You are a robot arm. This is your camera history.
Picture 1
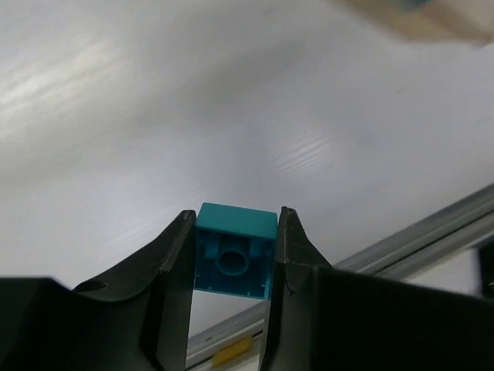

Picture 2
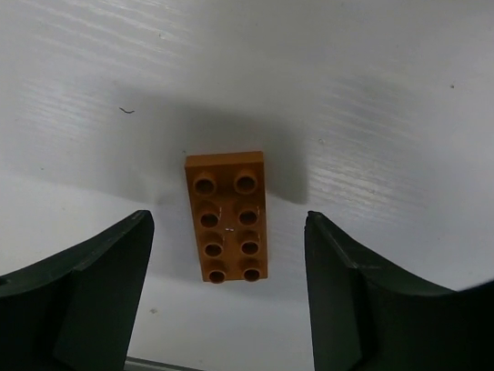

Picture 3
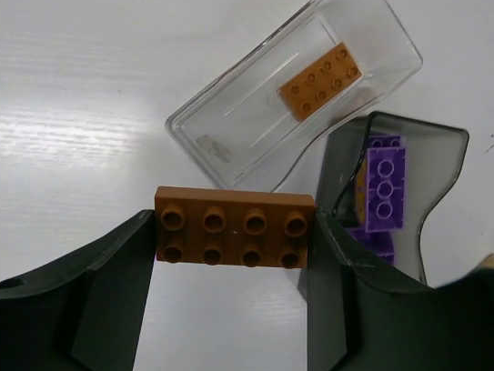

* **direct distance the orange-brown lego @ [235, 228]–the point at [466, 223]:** 29.4 centimetres.
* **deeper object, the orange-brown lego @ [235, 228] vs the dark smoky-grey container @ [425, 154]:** The dark smoky-grey container.
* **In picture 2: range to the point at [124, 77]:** 12.9 centimetres.
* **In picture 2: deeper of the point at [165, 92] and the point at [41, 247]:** The point at [41, 247].
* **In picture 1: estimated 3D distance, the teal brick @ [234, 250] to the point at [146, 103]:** 12.6 centimetres.
